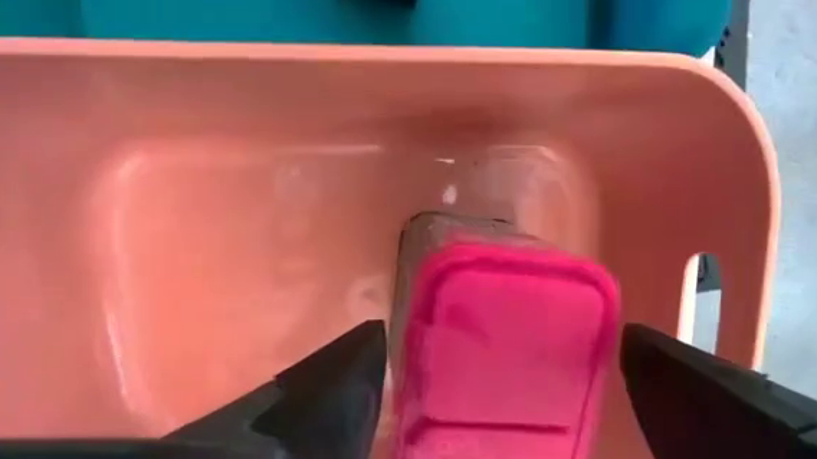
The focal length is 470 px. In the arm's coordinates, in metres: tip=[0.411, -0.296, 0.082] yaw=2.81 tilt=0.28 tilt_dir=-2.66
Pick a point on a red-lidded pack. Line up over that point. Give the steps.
Red-lidded pack: at (498, 358)
Going straight down, the gripper lands at: (505, 340)
Gap right in the picture ≈ -0.004 m
Gap up in the picture ≈ -0.001 m
Picture right, in the arm's axes = (cos(yaw), sin(yaw)) = (cos(2.81), sin(2.81)) = (-0.946, 0.326)
Picture up, in the arm's axes = (-sin(yaw), cos(yaw)) = (-0.326, -0.946)
Move = gap right × picture right + gap up × picture up = -0.004 × (-0.946, 0.326) + (-0.001) × (-0.326, -0.946) = (0.004, 0.000) m
New position = tip + move = (0.411, -0.296) + (0.004, 0.000) = (0.415, -0.296) m
Length of the move = √(0.004² + 0.000²) = 0.004 m
Lined up already (within 0.02 m)? 0.004 < 0.02, so yes
